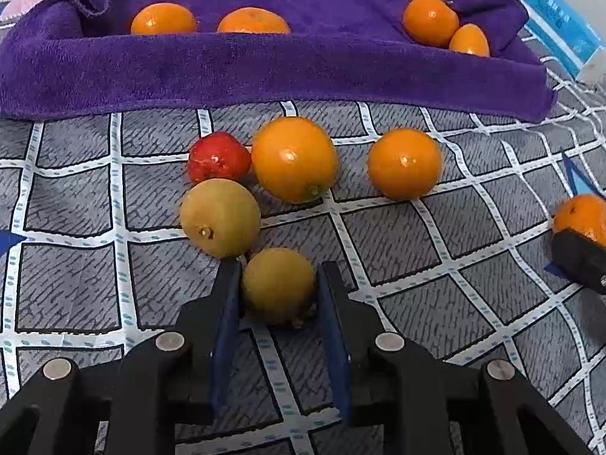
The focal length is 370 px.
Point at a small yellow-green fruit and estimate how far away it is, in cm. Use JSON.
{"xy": [278, 285], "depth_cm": 10.6}
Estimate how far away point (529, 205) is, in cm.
17.1
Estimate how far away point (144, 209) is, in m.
0.134
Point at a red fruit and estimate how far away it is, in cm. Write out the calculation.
Location: (219, 157)
Endpoints: (187, 158), (250, 155)
Span in pixels = sqrt((250 - 187)^2 + (158 - 155)^2) = 63 px
Real span ≈ 2.3 cm
Depth = focal length * real span / span in pixels = 370 * 2.3 / 63 = 13.5 cm
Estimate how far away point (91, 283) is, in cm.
10.9
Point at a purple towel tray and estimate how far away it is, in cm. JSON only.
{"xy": [260, 78], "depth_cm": 17.4}
